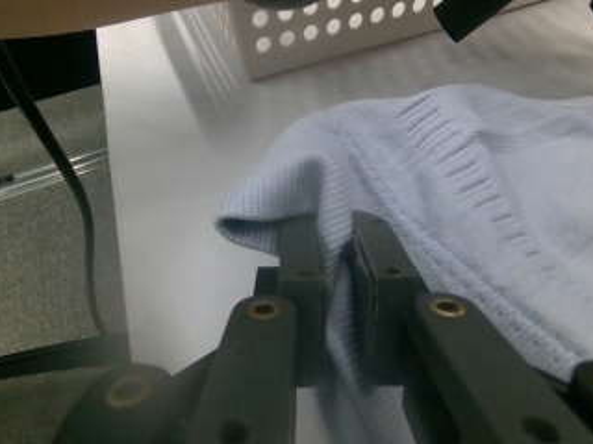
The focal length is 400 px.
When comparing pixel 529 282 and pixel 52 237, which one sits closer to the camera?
pixel 529 282

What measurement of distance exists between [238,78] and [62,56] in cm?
127.0

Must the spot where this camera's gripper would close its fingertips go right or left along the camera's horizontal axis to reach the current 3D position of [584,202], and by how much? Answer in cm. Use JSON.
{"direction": "right", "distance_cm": 11.0}

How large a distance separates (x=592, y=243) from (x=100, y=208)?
1.21 m

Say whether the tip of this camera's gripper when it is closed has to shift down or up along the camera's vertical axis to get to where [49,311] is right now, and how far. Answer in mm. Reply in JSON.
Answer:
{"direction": "down", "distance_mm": 210}

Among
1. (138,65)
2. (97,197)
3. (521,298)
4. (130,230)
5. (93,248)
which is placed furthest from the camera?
(97,197)

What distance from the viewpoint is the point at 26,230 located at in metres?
1.13

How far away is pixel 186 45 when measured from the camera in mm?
289

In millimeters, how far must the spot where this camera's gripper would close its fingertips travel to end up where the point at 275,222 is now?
19

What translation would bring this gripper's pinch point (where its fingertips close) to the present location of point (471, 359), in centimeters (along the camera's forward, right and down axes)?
(-5.6, 1.6, 1.3)

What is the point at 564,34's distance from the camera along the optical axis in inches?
10.40

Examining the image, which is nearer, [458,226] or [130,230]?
[458,226]

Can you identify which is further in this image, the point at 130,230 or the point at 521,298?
the point at 130,230

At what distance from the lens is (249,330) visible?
64 millimetres

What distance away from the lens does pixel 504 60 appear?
0.25 m

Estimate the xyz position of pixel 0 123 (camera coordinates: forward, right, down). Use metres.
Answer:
(1.440, -1.067, -0.358)

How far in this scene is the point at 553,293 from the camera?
13.3cm

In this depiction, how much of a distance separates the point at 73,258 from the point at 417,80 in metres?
1.06

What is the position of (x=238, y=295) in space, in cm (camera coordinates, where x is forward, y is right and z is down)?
(16.4, -2.4, 3.0)

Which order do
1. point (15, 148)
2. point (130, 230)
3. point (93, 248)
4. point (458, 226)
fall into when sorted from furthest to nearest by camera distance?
point (15, 148)
point (93, 248)
point (130, 230)
point (458, 226)

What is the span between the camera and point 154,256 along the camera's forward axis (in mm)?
180

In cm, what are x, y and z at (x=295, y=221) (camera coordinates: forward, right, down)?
(9.9, 0.0, 0.0)

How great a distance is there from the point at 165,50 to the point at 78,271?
2.989 feet

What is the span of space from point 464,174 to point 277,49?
13.9 cm

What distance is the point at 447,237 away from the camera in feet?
0.49

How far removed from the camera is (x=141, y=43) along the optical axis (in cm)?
29.7

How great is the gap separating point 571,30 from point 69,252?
1.14 m
